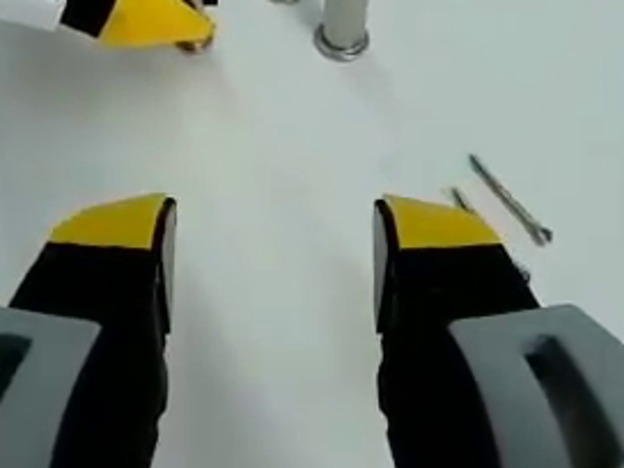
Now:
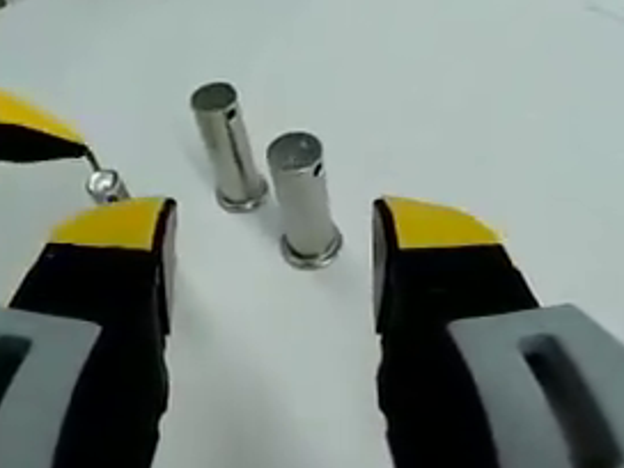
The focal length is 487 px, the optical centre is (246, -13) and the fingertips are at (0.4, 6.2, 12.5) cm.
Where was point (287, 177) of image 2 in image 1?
out of view
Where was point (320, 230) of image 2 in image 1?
[352, 29]
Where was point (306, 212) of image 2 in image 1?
[345, 7]
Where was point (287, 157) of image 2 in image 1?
out of view
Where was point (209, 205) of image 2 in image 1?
out of view
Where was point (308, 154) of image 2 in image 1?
out of view
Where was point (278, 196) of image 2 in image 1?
out of view
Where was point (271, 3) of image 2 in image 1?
out of view
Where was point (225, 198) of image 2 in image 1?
out of view
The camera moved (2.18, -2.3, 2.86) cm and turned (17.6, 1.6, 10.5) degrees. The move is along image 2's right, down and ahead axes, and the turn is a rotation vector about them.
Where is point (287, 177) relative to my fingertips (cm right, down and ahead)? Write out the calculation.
Same point in image 1: out of view, so can't triangulate
Estimated depth ≈ 15.4 cm
Right of the camera ≈ 1.4 cm
Down from the camera ≈ 6.4 cm
Offset = (right, down, depth) − fingertips = (1.4, 6.4, 15.4) − (0.4, 6.2, 12.5) = (1.0, 0.2, 2.9) cm
Is that point where the fingertips would close? no
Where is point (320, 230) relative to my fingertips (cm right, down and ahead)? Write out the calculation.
Same point in image 1: (352, 29)
Lens distortion: too large to triangulate
Estimated depth ≈ 16.9 cm
Right of the camera ≈ 2.8 cm
Down from the camera ≈ 9.3 cm
Offset = (right, down, depth) − fingertips = (2.8, 9.3, 16.9) − (0.4, 6.2, 12.5) = (2.4, 3.1, 4.4) cm
Is that point where the fingertips would close? no
